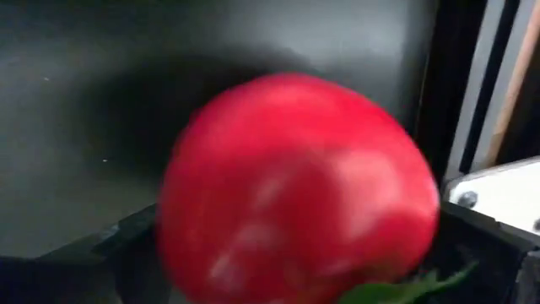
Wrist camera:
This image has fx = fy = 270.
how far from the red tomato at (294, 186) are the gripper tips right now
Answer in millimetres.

49

